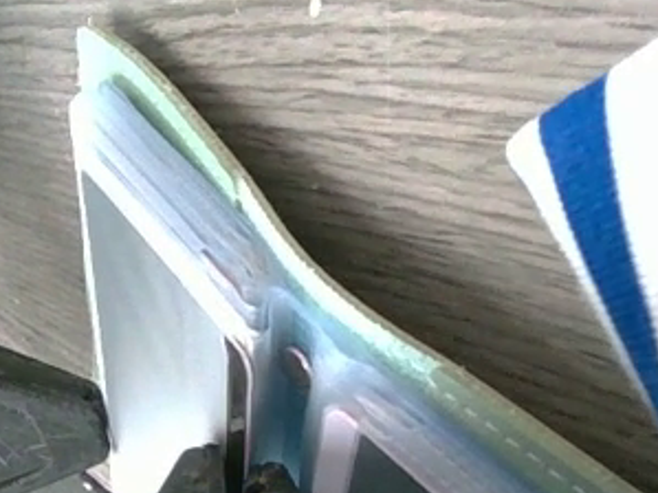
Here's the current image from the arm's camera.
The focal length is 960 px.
> How far is it from the surface at (12, 157) over to the surface at (163, 133)? In m, please. Answer in JSON.
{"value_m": 0.094}
> What depth would a depth sensor at the camera report for the surface at (20, 95)? In m, please. Answer in JSON.
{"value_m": 0.224}
> what depth is the surface at (163, 133) at
In m, please. Answer in JSON.
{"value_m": 0.163}
> For this photo, is the surface at (606, 36) or the surface at (12, 157) closer to the camera? Answer in JSON.
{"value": "surface at (606, 36)"}
